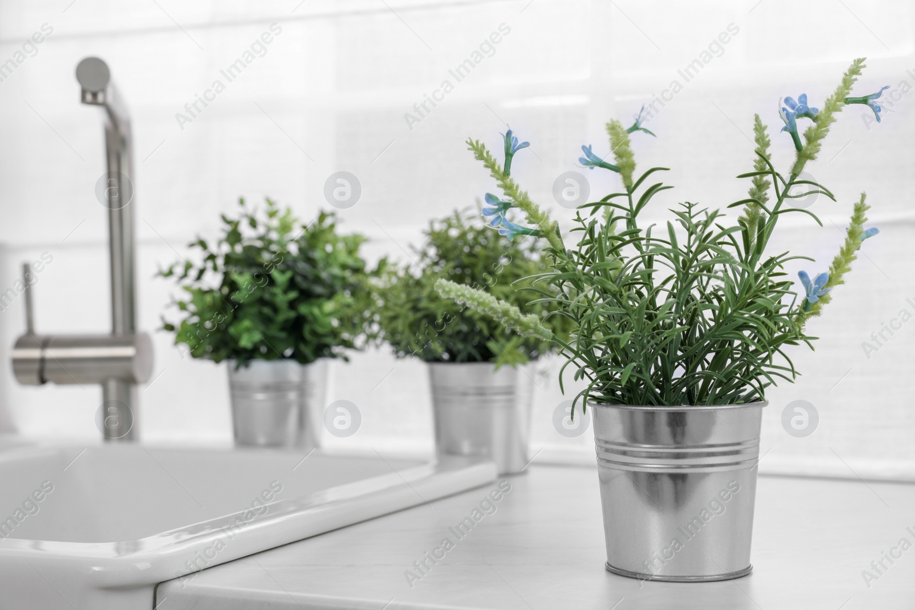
Would the silver metal bucket pot seen at (677,489) make it through a 6.6 centimeters-wide passage?
No
Can you estimate how wide the blurred green foliage seen at (273,290) actually is (centimeters)? Number only.
20.1
wondering how long the stainless steel faucet is
[centimeters] Number only.
36.1
Longest side of the metal pot rim seen at (681,406) — how long (centimeters)? Number only.
10.2
Which one's nearer, the metal pot rim seen at (681,406) or the blurred green foliage seen at (273,290)?
metal pot rim
Which is closer: the silver metal bucket pot seen at (677,489), the stainless steel faucet?
silver metal bucket pot
